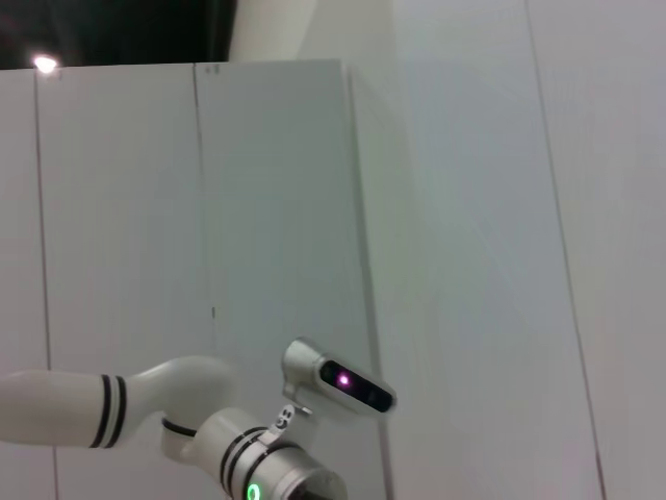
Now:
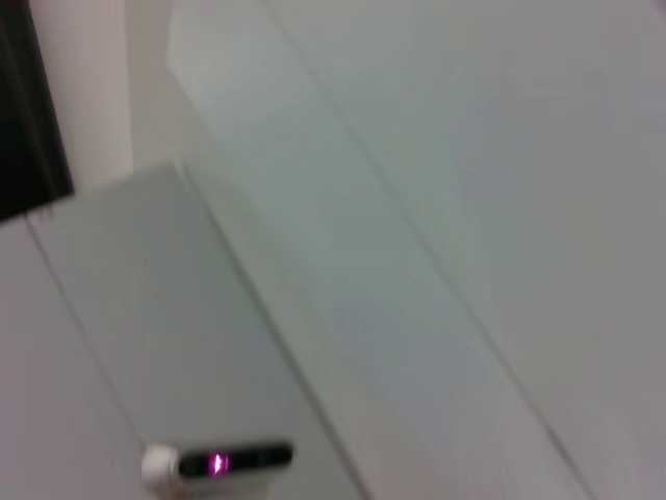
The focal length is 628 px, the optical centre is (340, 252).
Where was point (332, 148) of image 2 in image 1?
[512, 117]
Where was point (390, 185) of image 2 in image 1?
[555, 176]
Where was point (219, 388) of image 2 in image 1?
[299, 283]
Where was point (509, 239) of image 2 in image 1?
[655, 274]
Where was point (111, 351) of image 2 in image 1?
[222, 212]
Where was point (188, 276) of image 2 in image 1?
[312, 174]
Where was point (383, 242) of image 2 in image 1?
[520, 223]
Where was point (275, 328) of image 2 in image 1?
[368, 252]
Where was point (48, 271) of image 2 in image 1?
[196, 119]
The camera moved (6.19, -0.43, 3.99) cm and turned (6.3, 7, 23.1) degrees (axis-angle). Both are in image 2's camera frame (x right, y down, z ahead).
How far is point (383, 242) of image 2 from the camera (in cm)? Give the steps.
Match in image 1: (520, 223)
Lens distortion: small
Corrected for the turn = (520, 223) rotated by (-6.3, -7, -23.1) degrees = (429, 239)
Parallax in x = 429 - 383 = 46 px
Pixels from centre = 429 - 340 = 89 px
Depth = (focal length * move right - pixels from centre * move ahead) / parallax = (628 * 6.19 - 89 * 3.99) / 46 = (3887.32 - 355.11) / 46 = 3532.21 / 46 = 76.8 cm
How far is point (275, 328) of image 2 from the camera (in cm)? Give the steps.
Match in image 1: (368, 252)
Lens distortion: small
Corrected for the turn = (368, 252) rotated by (-6.3, -7, -23.1) degrees = (305, 324)
Parallax in x = 305 - 275 = 30 px
Pixels from centre = 305 - 340 = -35 px
Depth = (focal length * move right - pixels from centre * move ahead) / parallax = (628 * 6.19 - (-35) * 3.99) / 30 = (3887.32 - (-139.65)) / 30 = 4026.97 / 30 = 134.2 cm
